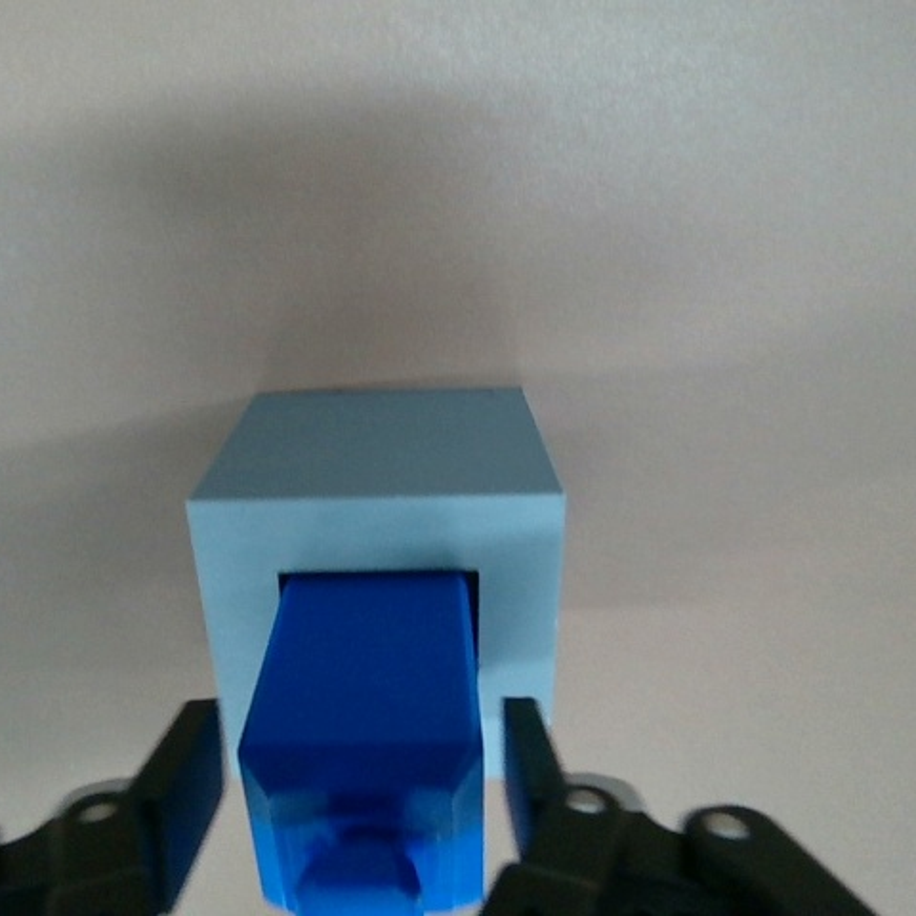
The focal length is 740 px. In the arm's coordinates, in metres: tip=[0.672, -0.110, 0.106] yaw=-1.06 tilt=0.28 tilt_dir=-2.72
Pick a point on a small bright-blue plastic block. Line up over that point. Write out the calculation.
Small bright-blue plastic block: at (359, 749)
Where the gripper would land: (367, 711)
Error right in the image ≈ 0.001 m
Error up in the image ≈ 0.012 m (as if seen from straight overhead; perspective puts the point's pixel below the landing spot)
Image right, in the arm's axes = (cos(yaw), sin(yaw)) = (cos(-1.06), sin(-1.06)) = (0.489, -0.872)
Image up, in the arm's axes = (-sin(yaw), cos(yaw)) = (0.872, 0.489)
Move = error right × image right + error up × image up = 0.001 × (0.489, -0.872) + 0.012 × (0.872, 0.489) = (0.011, 0.005) m
New position = tip + move = (0.672, -0.110) + (0.011, 0.005) = (0.683, -0.105) m
Length of the move = √(0.011² + 0.005²) = 0.012 m
Lined up already (within 0.02 m)? 0.012 < 0.02, so yes
